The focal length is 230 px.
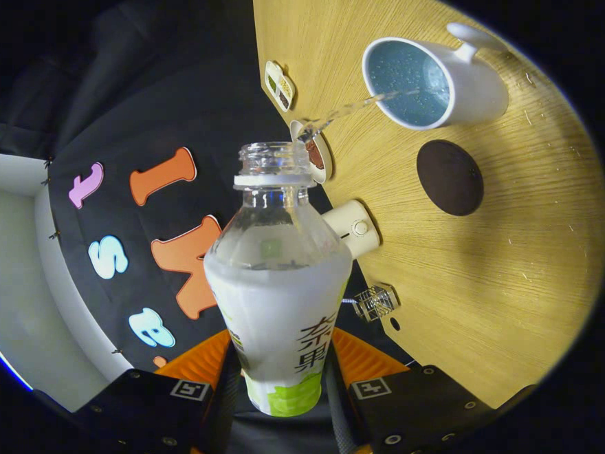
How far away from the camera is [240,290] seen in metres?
0.072

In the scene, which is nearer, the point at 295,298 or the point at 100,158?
the point at 295,298

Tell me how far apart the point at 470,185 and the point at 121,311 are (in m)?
1.198

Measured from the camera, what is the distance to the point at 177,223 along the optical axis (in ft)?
2.268

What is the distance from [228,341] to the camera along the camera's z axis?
0.109m

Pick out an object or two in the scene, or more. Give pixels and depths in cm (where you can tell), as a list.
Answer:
- wooden table [497,279]
- small white cylinder [352,228]: 40.1 cm
- little clear cube [376,302]
- round dish [314,158]
- dark round coaster [449,177]: 19.5 cm
- small two-part tray [280,84]: 44.7 cm

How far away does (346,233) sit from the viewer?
40.1 centimetres

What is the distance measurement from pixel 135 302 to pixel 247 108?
0.988 meters

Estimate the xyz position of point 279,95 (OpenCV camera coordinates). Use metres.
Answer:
(-0.052, -0.403, 0.502)

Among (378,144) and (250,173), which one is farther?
(378,144)

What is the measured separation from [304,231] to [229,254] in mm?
29

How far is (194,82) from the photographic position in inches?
26.76

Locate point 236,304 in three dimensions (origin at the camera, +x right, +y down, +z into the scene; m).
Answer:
(-0.024, 0.033, 0.076)

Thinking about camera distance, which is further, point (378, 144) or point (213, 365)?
point (378, 144)

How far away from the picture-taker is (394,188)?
0.308 m

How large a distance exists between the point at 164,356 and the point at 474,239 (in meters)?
1.149

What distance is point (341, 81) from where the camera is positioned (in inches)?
10.41

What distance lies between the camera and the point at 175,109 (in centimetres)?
68.3
